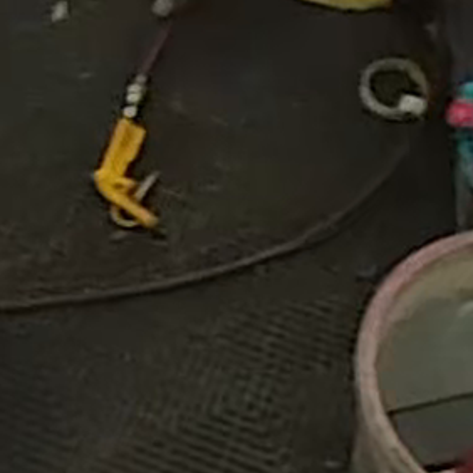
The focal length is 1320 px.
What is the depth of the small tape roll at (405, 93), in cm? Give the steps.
Edges: (357, 89), (430, 89)
Physical span ≈ 9.6 cm
Span in the image = 430 − 357 = 73 px
Depth = focal length × physical span / span in the image = 1320 × 9.6 / 73 = 173.6 cm
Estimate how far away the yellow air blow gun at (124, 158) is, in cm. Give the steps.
Edges: (135, 76), (149, 231)
Physical span ≈ 19.9 cm
Span in the image = √((149 − 135)² + (231 − 76)²) = 156 px
Depth = focal length × physical span / span in the image = 1320 × 19.9 / 156 = 168.4 cm
